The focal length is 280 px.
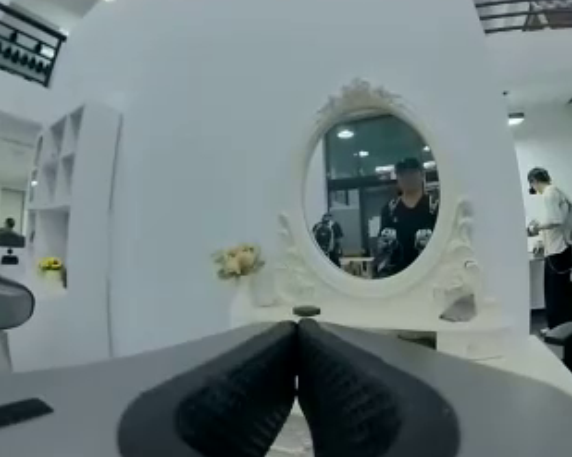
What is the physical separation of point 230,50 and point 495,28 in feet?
8.914

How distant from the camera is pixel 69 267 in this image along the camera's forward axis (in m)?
1.397

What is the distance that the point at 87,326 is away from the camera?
1482 millimetres

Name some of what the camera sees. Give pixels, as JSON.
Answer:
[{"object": "stool", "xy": [286, 452]}, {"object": "table", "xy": [513, 367]}]

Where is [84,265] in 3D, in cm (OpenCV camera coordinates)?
(-117.4, 24.9, 147.3)

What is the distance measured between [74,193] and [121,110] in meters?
0.630

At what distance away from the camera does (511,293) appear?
2.275ft

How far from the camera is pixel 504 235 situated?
0.708m

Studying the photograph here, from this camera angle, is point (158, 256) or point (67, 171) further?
point (67, 171)

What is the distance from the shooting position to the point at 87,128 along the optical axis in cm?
144.7

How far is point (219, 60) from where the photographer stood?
4.002 ft

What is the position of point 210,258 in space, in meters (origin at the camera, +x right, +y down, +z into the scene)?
(-0.316, 0.128, 1.169)

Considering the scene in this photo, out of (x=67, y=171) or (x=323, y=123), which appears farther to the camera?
(x=67, y=171)

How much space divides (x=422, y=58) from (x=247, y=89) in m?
0.731

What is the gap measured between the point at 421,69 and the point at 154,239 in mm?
1394

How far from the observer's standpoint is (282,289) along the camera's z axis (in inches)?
38.78

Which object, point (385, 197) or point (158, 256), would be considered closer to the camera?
point (385, 197)

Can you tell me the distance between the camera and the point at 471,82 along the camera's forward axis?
0.743 m
